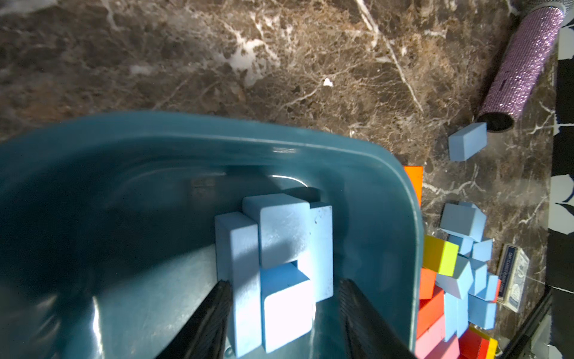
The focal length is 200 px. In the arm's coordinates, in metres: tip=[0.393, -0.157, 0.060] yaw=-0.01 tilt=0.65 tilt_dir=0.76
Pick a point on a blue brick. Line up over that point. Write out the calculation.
Blue brick: pixel (288, 299)
Where the gripper would land: (267, 271)
Error right in the picture: about 0.008 m
Error up in the picture: about -0.014 m
Picture right, in the arm's axes = (cos(yaw), sin(yaw)) = (cos(-0.01), sin(-0.01)) = (1.000, -0.010)
Picture up, in the arm's axes = (-sin(yaw), cos(yaw)) = (0.010, 1.000)
Move = error right * picture right + error up * picture up = 0.008 * (1.000, -0.010) + (-0.014) * (0.010, 1.000) = (0.008, -0.014) m
Goal = tip + move = (0.393, -0.157) + (0.008, -0.014) = (0.401, -0.171) m
Distance to move = sqrt(0.008^2 + (-0.014)^2) = 0.016 m
Lined up to begin with (within 0.02 m)? 0.016 < 0.02, so yes
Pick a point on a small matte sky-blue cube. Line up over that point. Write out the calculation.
Small matte sky-blue cube: pixel (463, 221)
Where the gripper would land: (267, 271)
Error right in the picture: about 0.242 m
Error up in the picture: about -0.006 m (as if seen from straight overhead; perspective puts the point's pixel above the landing spot)
Picture right, in the arm's axes = (cos(yaw), sin(yaw)) = (cos(-0.01), sin(-0.01)) = (1.000, -0.010)
Picture up, in the arm's axes = (-sin(yaw), cos(yaw)) = (0.010, 1.000)
Move = error right * picture right + error up * picture up = 0.242 * (1.000, -0.010) + (-0.006) * (0.010, 1.000) = (0.242, -0.008) m
Goal = tip + move = (0.393, -0.157) + (0.242, -0.008) = (0.635, -0.165) m
Distance to move = sqrt(0.242^2 + (-0.008)^2) = 0.242 m
Lined up to begin with (within 0.02 m)? 0.242 >= 0.02, so no
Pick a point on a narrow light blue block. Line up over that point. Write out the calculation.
Narrow light blue block: pixel (467, 141)
Where the gripper would land: (267, 271)
Error right in the picture: about 0.254 m
Error up in the picture: about 0.080 m
Picture right, in the arm's axes = (cos(yaw), sin(yaw)) = (cos(-0.01), sin(-0.01)) = (1.000, -0.010)
Picture up, in the arm's axes = (-sin(yaw), cos(yaw)) = (0.010, 1.000)
Move = error right * picture right + error up * picture up = 0.254 * (1.000, -0.010) + 0.080 * (0.010, 1.000) = (0.255, 0.077) m
Goal = tip + move = (0.393, -0.157) + (0.255, 0.077) = (0.648, -0.080) m
Distance to move = sqrt(0.255^2 + 0.077^2) = 0.266 m
Lined up to begin with (within 0.02 m)? 0.266 >= 0.02, so no
